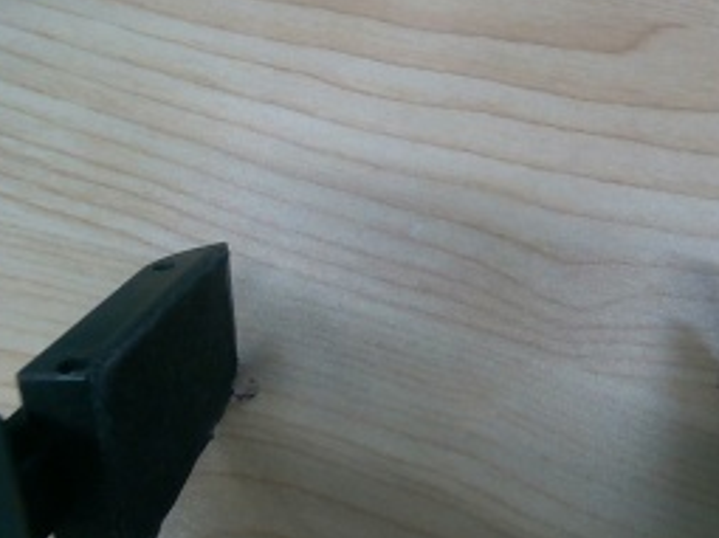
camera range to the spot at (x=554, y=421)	3.7 inches
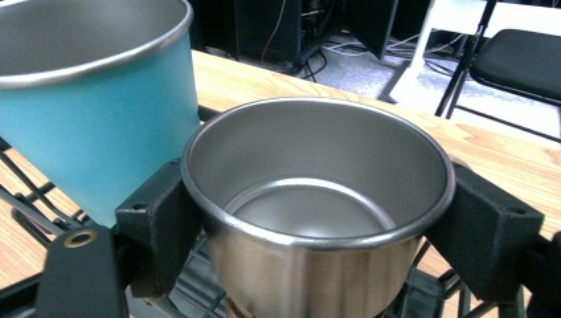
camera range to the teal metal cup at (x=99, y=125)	3.6 inches
